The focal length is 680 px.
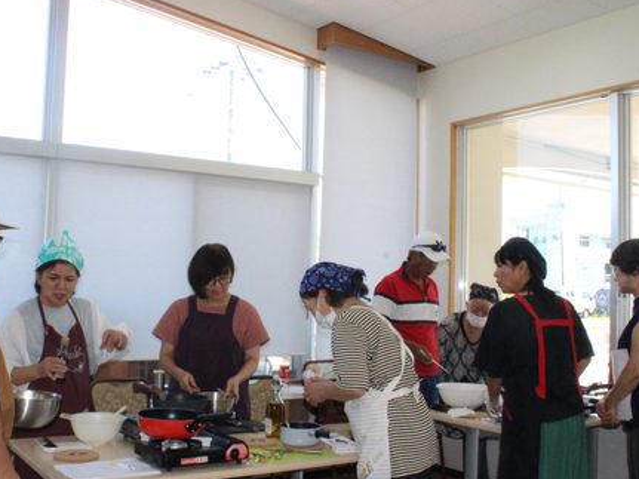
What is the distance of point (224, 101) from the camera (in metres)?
4.83

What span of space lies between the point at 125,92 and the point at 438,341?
103 inches

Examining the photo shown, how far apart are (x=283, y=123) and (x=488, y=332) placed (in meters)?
3.04

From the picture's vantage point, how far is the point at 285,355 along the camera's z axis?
16.2ft

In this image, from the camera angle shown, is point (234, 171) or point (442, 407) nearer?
point (442, 407)

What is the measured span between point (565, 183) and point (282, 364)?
241 cm

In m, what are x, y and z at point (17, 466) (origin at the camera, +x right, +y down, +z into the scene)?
(-1.09, 0.82, 2.37)

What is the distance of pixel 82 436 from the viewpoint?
2.18 metres

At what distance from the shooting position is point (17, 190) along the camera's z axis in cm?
388

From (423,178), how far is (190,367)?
3.34 metres

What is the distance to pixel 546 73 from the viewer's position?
4.95 meters

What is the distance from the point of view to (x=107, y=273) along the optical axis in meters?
4.14

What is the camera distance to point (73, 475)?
1.83m

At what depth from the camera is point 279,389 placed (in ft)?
8.68

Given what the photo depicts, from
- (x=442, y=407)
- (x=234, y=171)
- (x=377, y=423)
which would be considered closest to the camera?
(x=377, y=423)

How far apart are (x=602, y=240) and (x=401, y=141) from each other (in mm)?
1752

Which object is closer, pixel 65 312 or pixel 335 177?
pixel 65 312

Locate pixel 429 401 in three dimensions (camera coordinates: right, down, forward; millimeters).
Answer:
(599, 887, 3766)

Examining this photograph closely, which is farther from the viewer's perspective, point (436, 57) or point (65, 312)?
point (436, 57)

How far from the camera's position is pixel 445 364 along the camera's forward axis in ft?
15.2

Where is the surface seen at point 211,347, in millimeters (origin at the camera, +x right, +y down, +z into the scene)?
(-476, 476, 2963)

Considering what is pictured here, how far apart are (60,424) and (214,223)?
7.73ft

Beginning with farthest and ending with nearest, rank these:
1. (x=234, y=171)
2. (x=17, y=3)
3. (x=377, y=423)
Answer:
(x=234, y=171)
(x=17, y=3)
(x=377, y=423)
